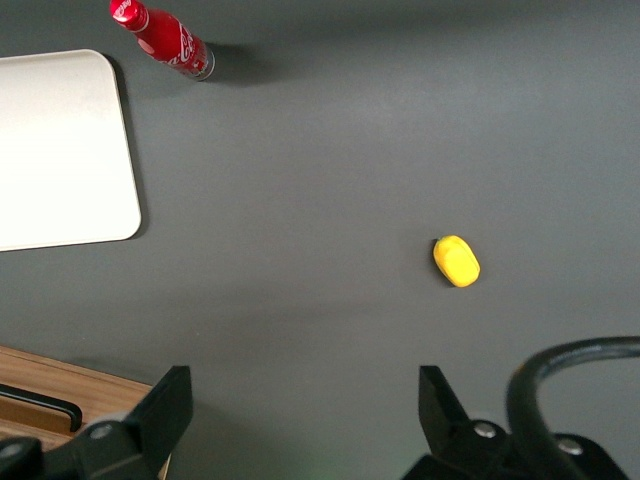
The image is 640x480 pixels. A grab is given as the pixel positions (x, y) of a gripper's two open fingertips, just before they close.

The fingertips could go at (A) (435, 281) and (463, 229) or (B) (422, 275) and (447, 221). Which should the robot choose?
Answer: A

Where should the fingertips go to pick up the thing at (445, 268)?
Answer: [[431, 270], [473, 247]]

